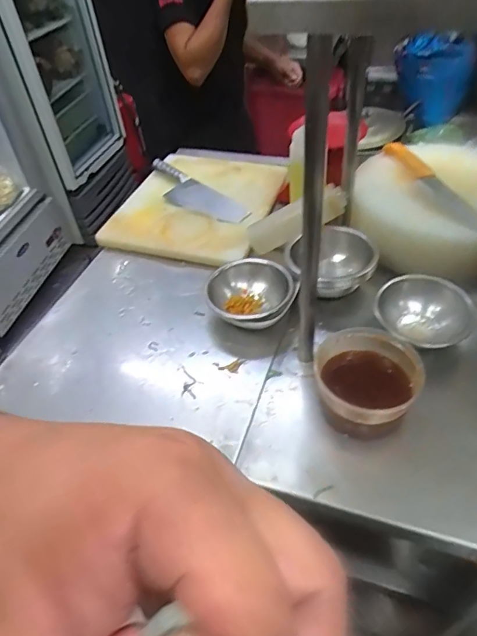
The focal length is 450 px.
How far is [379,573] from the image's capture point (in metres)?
0.85

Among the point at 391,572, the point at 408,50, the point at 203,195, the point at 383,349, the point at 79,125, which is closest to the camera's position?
the point at 383,349

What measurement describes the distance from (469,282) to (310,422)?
1.319 ft

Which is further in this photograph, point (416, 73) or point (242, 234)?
point (416, 73)

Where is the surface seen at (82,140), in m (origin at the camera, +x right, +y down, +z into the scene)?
(-0.636, -0.724, 1.856)

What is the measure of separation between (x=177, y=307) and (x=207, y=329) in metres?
0.09

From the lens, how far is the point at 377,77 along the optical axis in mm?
1859

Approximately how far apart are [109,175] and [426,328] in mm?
1711

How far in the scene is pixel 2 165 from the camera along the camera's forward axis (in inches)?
62.23

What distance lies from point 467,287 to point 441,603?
23.09 inches

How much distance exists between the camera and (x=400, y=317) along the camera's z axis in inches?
30.40

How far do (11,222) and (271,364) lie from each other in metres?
1.35

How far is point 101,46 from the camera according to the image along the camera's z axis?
1.75m

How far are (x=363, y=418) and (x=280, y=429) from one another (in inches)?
5.01

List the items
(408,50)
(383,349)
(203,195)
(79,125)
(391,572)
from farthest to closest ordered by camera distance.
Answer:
(79,125) > (408,50) > (203,195) > (391,572) > (383,349)

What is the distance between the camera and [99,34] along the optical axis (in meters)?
1.72

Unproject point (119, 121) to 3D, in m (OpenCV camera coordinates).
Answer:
(-0.519, -0.857, 1.982)

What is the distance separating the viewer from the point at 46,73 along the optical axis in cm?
165.9

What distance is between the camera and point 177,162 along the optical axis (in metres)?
1.16

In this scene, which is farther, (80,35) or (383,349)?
(80,35)

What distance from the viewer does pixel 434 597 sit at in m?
0.84

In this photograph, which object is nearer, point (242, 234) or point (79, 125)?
point (242, 234)

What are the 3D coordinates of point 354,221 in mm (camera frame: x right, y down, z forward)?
(228, -189, 893)
